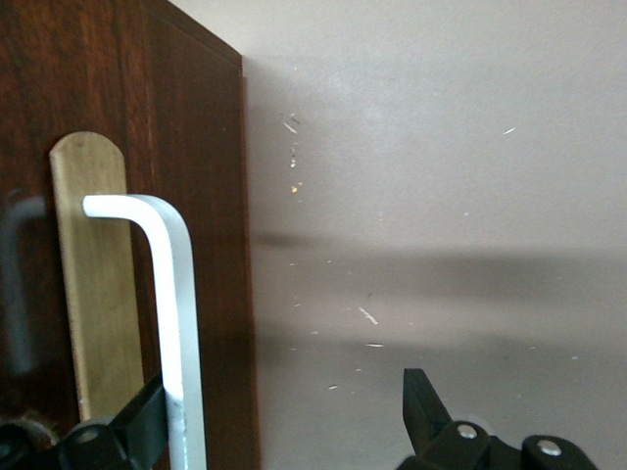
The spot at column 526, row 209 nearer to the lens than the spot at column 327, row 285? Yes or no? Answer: Yes
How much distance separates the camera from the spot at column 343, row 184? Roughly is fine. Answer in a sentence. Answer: Seen from the camera, the spot at column 343, row 184 lies at a depth of 261 mm.
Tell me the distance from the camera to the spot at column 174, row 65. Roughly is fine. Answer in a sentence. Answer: The camera's distance to the spot at column 174, row 65 comes out to 186 mm.
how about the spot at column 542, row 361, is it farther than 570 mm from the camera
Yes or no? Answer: No
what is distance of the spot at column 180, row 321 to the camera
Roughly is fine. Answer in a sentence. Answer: The camera sees the spot at column 180, row 321 at a depth of 128 mm.
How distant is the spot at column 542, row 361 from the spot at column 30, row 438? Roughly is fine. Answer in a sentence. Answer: A straight line from the spot at column 30, row 438 to the spot at column 542, row 361 would be 271 mm long.
